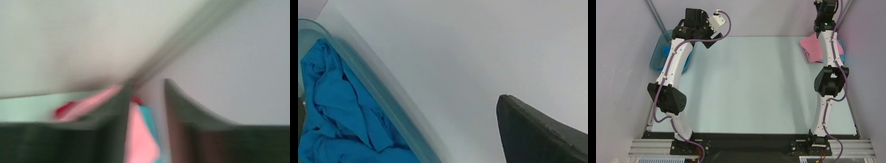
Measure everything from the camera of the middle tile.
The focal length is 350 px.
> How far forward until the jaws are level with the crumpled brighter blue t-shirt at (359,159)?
roughly 13.1 cm
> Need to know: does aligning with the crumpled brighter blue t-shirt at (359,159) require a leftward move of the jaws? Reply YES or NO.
YES
